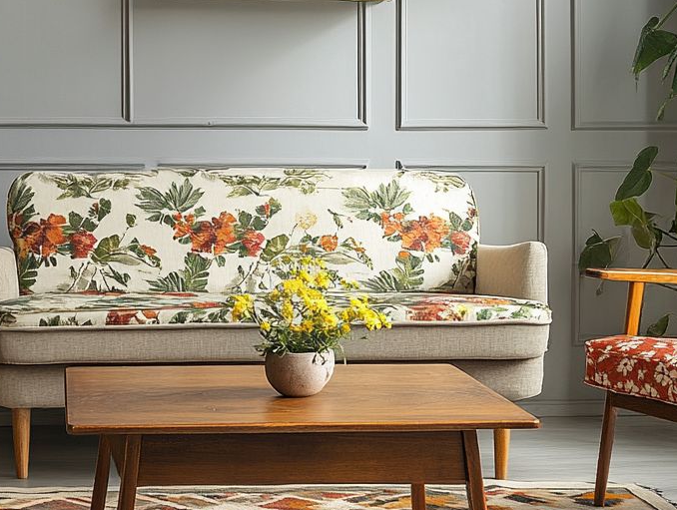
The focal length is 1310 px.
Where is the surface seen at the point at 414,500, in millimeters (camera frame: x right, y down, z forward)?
(172, 555, 2965)

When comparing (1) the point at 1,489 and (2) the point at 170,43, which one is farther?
(2) the point at 170,43

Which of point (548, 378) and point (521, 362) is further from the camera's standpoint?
point (548, 378)

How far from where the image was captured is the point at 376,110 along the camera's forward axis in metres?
4.52

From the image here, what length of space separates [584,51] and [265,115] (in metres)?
1.14

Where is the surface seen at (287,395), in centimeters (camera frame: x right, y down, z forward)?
(-10, 28, 263)

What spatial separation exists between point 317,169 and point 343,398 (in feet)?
6.13

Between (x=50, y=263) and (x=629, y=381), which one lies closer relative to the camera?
(x=629, y=381)

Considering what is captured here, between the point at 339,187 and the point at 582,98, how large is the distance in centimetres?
98

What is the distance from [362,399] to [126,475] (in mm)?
500

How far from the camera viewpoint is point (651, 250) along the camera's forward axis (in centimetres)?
460

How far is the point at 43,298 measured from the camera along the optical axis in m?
3.79

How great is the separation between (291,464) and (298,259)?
1.74 m

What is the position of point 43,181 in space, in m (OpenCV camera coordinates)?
(-0.93, -0.23, 4.13)

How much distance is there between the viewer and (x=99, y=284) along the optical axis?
4.07 m

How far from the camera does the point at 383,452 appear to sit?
7.97ft

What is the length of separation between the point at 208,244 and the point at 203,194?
0.55 feet

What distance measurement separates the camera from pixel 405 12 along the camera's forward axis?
14.8 feet

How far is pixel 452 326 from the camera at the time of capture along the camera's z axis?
3.65 metres

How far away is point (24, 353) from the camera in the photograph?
11.5ft

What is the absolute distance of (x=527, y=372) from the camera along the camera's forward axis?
12.1 feet
